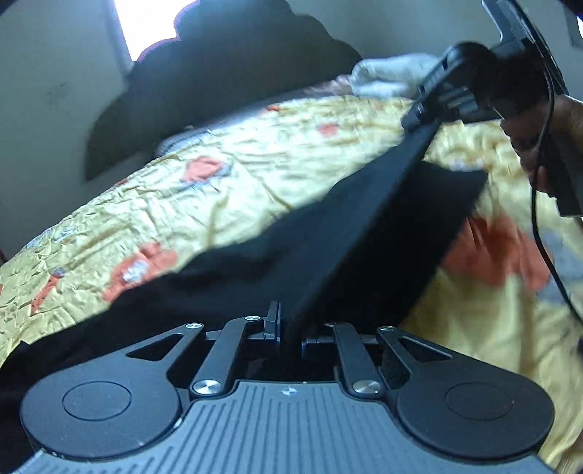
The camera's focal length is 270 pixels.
How far are the dark headboard at (219, 73) and the yellow flowered bedspread at (237, 193) from each other? Use a full sentence. The distance from the dark headboard at (219, 73) to the yellow flowered bedspread at (237, 193) is 126.3 centimeters.
In this image, which is closer: the dark headboard at (219, 73) or the yellow flowered bedspread at (237, 193)? Use a full sentence. Between the dark headboard at (219, 73) and the yellow flowered bedspread at (237, 193), the one that comes first in depth is the yellow flowered bedspread.
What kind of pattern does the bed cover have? It has a floral pattern with reddish flowers and leafy shapes.
The spot at (203, 22) — depth? Use a full sentence. Along the camera's viewing axis, the spot at (203, 22) is 103.0 centimeters out.
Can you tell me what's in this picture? A black gripper is in front of a dark piece of cloth lying on a bed with a flowered cover, while a hand at the right holds another black device near the cloth's far end.
How much further away from here is the spot at (460, 313) than the spot at (430, 349)? Use a full sentence. Along the optical axis, the spot at (460, 313) is offset behind the spot at (430, 349) by 5.5 centimeters.
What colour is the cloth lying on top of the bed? It is black or very dark.
